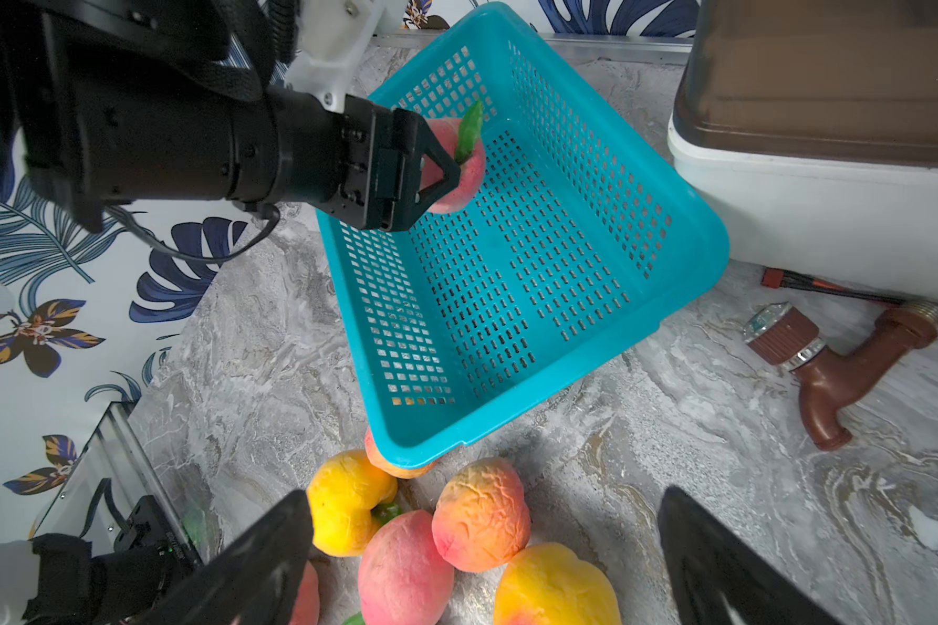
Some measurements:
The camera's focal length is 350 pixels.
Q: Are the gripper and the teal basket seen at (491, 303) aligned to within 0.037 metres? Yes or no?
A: no
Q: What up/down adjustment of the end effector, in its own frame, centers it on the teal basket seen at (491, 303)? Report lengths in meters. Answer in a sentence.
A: The TCP, moving up or down in the gripper's frame to center on the teal basket seen at (491, 303), needs to go 0.070 metres down.
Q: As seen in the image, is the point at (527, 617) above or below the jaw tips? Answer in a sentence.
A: The point at (527, 617) appears below the jaw tips in the image.
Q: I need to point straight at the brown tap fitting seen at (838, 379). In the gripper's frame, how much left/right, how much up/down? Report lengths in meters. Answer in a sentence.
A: Aligning the claw with the brown tap fitting seen at (838, 379) in the gripper frame takes 0.223 metres right and 0.051 metres down.
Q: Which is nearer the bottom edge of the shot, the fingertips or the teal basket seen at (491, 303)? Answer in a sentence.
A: The fingertips are nearer the bottom of the shot than the teal basket seen at (491, 303).
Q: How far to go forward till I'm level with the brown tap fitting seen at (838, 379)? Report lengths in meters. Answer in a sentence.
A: To be level with the brown tap fitting seen at (838, 379), the gripper must still advance 0.123 metres.
